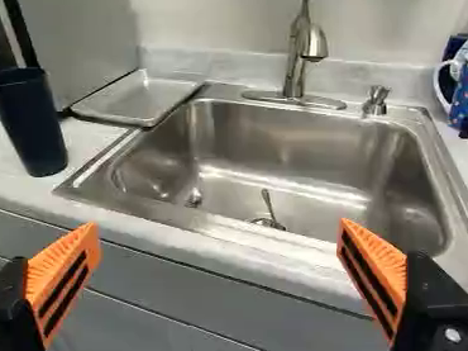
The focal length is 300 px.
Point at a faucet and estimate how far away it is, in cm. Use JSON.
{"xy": [304, 51], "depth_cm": 52.1}
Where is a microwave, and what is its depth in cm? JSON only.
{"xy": [8, 27], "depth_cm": 54.1}
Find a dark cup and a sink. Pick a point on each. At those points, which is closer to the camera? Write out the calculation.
Dark cup: pixel (27, 121), depth ≈ 46.4 cm
Sink: pixel (306, 159), depth ≈ 77.5 cm
Comparison: 46.4 < 77.5
Closer: dark cup
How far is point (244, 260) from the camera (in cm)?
37.8
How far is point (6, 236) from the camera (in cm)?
55.7
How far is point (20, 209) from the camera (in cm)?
48.9
